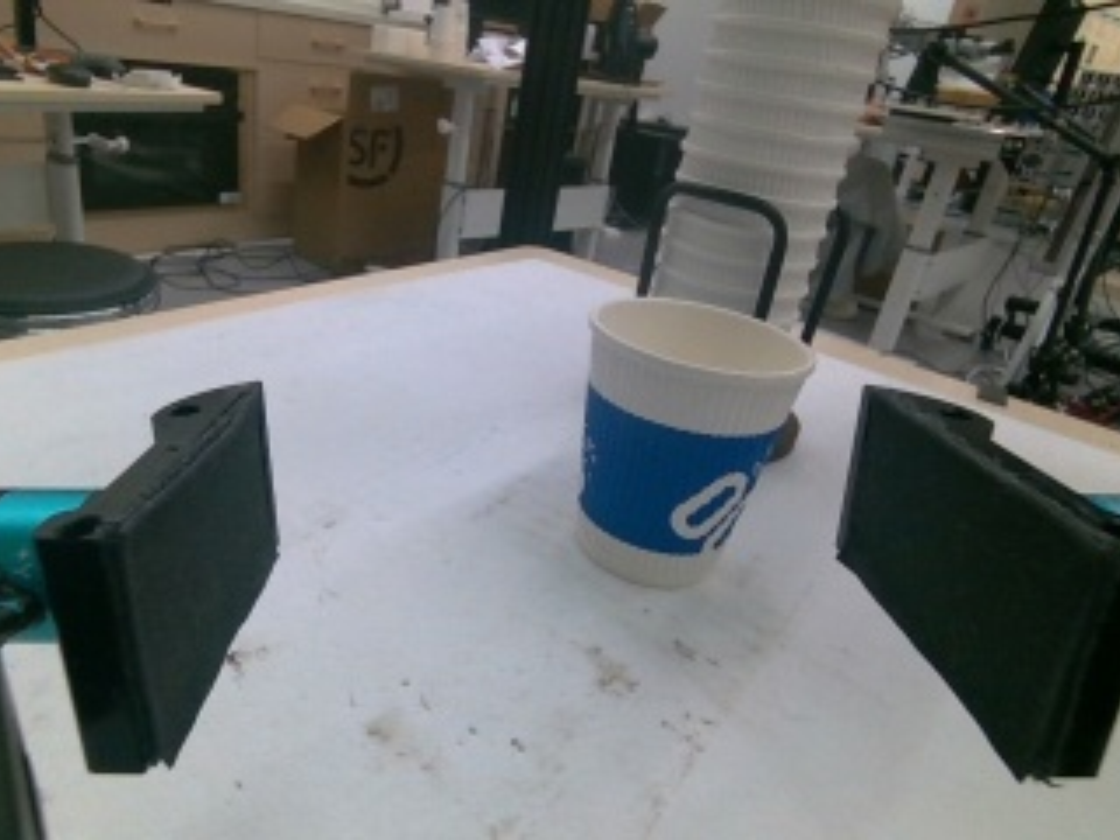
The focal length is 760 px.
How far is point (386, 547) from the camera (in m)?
0.286
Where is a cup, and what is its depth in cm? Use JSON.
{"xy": [698, 372], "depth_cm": 23.7}
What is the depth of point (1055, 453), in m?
0.466
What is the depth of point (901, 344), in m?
2.883
